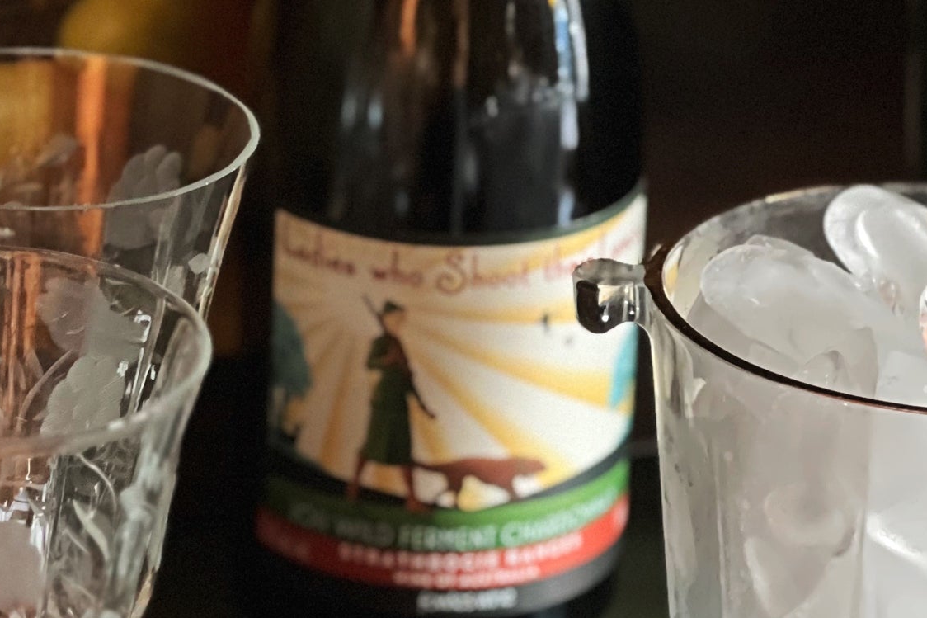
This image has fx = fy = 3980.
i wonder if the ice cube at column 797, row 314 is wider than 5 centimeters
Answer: nope
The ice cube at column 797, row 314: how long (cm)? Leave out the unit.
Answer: 4.2
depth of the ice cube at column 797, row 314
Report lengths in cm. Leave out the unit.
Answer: 73.3
